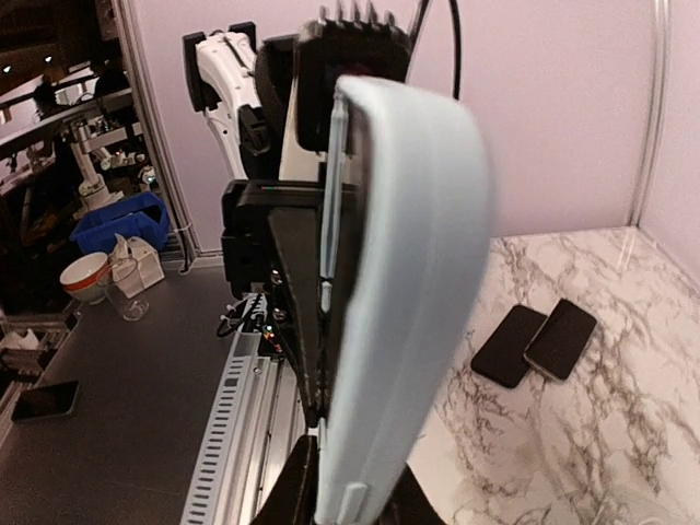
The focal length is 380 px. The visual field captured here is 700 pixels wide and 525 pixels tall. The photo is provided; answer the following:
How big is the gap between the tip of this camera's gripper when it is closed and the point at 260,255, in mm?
99

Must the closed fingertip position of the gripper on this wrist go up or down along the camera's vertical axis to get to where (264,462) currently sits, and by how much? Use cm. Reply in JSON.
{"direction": "down", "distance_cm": 17.5}

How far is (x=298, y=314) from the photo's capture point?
123mm

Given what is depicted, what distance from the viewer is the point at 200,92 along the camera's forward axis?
0.42 metres

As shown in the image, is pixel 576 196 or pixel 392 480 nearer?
pixel 392 480

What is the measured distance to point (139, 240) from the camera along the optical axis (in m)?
0.76

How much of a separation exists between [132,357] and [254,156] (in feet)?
1.48

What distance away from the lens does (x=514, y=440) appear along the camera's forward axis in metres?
0.36

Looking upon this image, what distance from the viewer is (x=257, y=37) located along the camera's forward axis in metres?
0.56

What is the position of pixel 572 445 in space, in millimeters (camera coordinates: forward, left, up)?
(331, -258, -207)

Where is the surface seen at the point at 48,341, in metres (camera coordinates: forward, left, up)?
(0.582, 0.581, -0.163)

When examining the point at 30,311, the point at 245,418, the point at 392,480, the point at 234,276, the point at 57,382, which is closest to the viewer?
the point at 392,480

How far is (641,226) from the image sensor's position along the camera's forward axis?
2.276 feet

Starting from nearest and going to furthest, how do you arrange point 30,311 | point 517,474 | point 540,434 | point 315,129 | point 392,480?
point 392,480 < point 315,129 < point 517,474 < point 540,434 < point 30,311

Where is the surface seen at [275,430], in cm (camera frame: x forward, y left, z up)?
(41.3, 7.8, -20.2)

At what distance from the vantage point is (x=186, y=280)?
0.71 metres

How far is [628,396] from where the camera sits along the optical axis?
0.36m

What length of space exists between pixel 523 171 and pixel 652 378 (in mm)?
463

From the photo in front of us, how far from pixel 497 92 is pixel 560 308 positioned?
39.7 centimetres

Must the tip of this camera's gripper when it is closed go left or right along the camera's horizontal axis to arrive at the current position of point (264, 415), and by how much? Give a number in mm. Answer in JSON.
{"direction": "left", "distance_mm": 96}

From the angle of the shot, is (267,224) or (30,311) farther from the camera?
(30,311)

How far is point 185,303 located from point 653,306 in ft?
2.70

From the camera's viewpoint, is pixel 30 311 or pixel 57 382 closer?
pixel 57 382

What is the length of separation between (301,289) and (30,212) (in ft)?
11.35

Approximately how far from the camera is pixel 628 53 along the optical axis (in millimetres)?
533

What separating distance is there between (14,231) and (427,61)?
316.6 centimetres

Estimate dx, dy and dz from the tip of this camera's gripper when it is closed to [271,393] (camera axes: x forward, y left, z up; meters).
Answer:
(0.369, 0.091, -0.121)
